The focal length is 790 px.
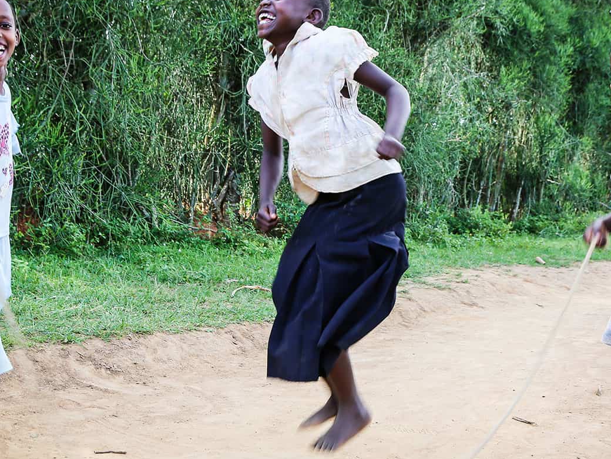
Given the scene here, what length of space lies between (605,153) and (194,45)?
34.7ft

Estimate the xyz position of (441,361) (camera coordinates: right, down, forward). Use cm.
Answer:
(97, 94, 563)

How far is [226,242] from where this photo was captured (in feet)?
29.3

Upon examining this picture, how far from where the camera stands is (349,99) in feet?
10.0

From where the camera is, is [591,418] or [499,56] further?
[499,56]

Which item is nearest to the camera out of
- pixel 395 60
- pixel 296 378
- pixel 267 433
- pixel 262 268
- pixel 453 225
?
pixel 296 378

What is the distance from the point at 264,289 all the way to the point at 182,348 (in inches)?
69.4

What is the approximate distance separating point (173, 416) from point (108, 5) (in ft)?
15.5

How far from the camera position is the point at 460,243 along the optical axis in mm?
11032

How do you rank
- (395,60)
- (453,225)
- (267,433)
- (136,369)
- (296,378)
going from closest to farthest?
(296,378) < (267,433) < (136,369) < (395,60) < (453,225)

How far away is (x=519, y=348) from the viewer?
604cm

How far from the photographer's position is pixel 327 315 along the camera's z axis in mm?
3007

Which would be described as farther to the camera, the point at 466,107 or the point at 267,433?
the point at 466,107

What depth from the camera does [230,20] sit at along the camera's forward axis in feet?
28.3

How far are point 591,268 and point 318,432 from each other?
265 inches

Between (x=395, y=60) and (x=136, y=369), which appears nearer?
(x=136, y=369)

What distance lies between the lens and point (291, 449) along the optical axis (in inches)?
151

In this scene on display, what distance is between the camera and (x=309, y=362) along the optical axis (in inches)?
116

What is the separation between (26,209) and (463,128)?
672 centimetres

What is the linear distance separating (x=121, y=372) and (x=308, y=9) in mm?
2766

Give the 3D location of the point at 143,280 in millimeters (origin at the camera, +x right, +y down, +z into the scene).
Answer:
(-1396, 439, 6845)

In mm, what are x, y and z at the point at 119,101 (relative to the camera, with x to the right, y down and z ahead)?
(-1817, -1249, 7784)

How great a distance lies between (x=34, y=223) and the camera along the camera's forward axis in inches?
300
